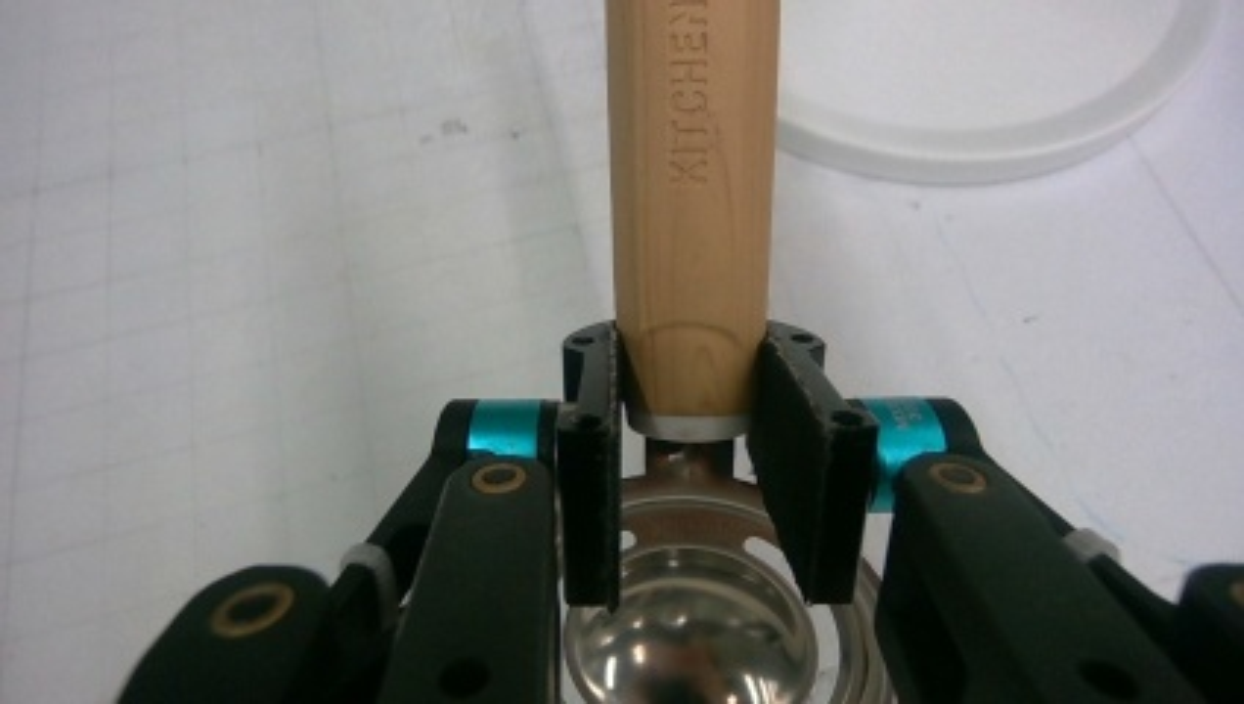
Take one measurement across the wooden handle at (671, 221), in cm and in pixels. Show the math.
Physical size ~ 2.3 cm
Endpoints: (614, 221), (770, 221)
Size in pixels = 770 - 614 = 156 px
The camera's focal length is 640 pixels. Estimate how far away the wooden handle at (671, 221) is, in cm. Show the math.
Depth = focal length * physical size / size in pixels = 640 * 2.3 / 156 = 9.4 cm
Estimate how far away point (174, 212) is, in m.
0.20
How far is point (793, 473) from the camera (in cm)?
8.3
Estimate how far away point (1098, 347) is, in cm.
17.6
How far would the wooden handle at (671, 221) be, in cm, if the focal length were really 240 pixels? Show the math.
Depth = focal length * physical size / size in pixels = 240 * 2.3 / 156 = 3.5 cm
